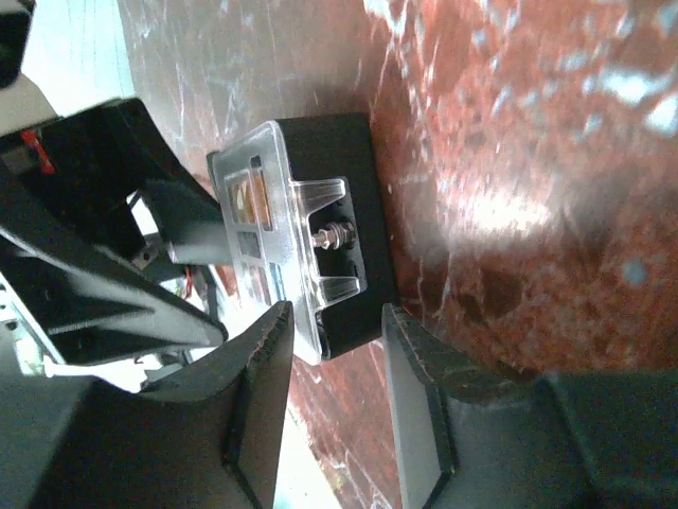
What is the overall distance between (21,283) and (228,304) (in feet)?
0.85

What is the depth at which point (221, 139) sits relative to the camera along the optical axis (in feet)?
0.97

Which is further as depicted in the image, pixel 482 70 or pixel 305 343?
pixel 305 343

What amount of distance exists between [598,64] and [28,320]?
218mm

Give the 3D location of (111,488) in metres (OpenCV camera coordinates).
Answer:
(-0.023, 0.023, 0.040)

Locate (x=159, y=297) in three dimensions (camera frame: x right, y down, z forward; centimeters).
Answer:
(-7.9, 1.7, 17.9)

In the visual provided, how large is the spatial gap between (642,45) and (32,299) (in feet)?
0.72

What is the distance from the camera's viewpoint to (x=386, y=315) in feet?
0.44

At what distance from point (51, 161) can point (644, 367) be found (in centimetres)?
23.7

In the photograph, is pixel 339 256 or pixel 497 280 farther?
pixel 339 256

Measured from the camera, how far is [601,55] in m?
0.08

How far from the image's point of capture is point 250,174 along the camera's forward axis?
160mm

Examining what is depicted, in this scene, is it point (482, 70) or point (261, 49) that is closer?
point (482, 70)

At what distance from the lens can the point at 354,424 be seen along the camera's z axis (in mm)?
225

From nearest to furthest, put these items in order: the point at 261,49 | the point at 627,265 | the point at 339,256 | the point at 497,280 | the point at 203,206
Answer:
the point at 627,265 → the point at 497,280 → the point at 339,256 → the point at 261,49 → the point at 203,206

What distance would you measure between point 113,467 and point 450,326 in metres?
0.11

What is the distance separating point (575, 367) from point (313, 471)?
0.883 ft

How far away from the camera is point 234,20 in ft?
0.73

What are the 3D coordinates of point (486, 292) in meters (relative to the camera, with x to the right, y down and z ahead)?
(0.041, 0.010, 0.118)

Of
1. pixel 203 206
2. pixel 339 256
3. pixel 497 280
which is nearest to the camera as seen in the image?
pixel 497 280

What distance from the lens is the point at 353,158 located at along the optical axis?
0.467 ft

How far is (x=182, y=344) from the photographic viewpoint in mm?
192

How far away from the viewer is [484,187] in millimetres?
110
